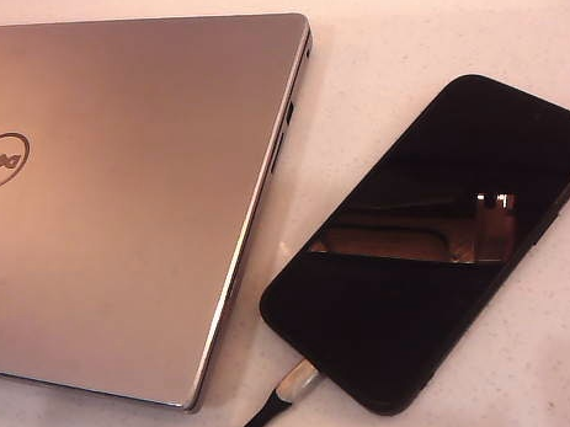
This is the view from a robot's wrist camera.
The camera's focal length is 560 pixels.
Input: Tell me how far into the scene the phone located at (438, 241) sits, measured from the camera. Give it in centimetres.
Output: 24.1 cm
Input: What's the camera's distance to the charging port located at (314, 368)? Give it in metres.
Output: 0.229 m
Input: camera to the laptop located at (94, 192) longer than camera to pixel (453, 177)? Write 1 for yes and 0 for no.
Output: 1
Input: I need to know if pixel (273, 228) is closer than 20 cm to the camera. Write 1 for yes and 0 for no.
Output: 0
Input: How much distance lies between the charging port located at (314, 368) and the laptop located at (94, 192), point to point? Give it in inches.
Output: 5.9 in
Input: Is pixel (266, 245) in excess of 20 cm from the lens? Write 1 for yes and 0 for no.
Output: 1
